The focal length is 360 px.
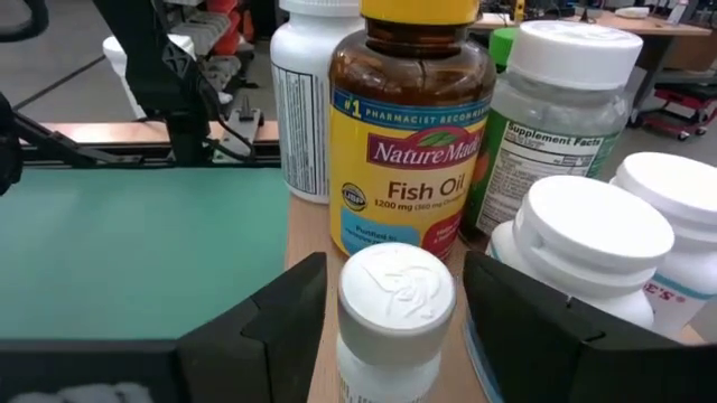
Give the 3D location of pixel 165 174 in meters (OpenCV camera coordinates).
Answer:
(-0.274, -0.040, 0.506)

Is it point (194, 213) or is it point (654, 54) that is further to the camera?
point (654, 54)

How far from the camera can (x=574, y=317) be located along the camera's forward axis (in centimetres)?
6.4

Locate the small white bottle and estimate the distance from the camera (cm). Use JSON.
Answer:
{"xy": [396, 308], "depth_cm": 9.1}

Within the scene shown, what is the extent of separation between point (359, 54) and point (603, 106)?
0.102m

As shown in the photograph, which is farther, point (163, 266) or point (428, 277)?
point (163, 266)

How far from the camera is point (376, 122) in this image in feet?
0.452

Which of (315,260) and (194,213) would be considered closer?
(315,260)

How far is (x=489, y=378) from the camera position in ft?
0.448

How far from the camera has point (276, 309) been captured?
0.223ft

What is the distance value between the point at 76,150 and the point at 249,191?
0.804 feet

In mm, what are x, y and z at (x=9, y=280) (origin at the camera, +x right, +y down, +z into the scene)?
(-345, 76, 352)

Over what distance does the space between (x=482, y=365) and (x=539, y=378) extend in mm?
79

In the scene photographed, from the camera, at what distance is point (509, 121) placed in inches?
6.33

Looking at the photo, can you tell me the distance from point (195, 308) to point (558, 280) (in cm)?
32.7

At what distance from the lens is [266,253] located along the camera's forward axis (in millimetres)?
400

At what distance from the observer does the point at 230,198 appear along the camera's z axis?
0.473 metres

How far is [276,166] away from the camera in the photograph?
535mm
